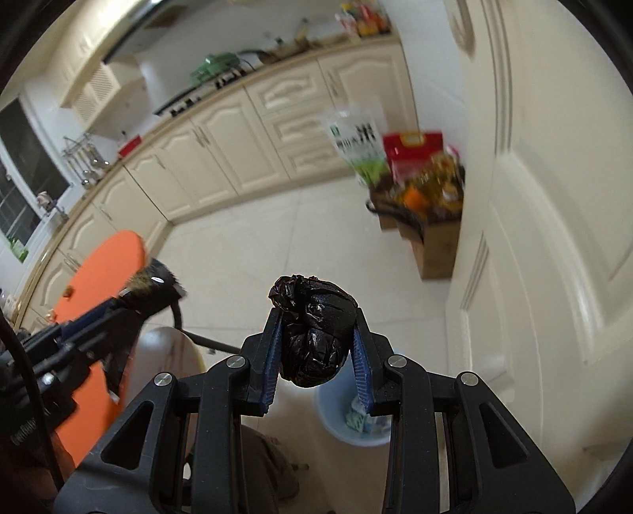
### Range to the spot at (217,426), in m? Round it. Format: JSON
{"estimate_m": 0.05}

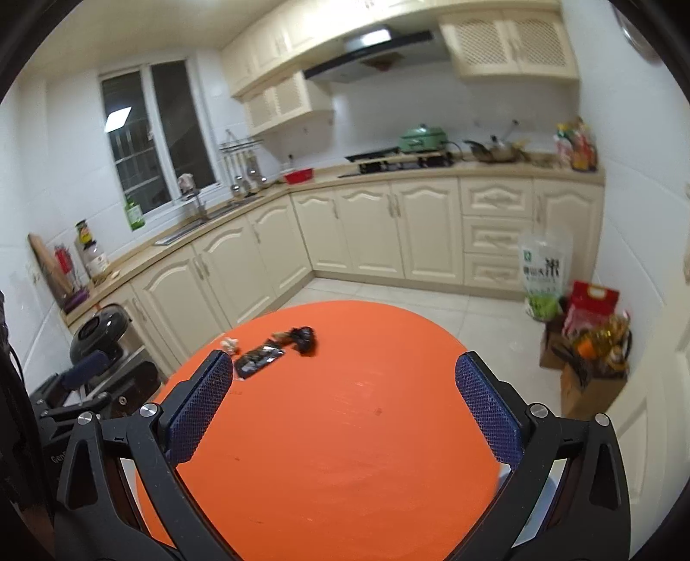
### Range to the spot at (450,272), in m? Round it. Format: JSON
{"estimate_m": 1.54}

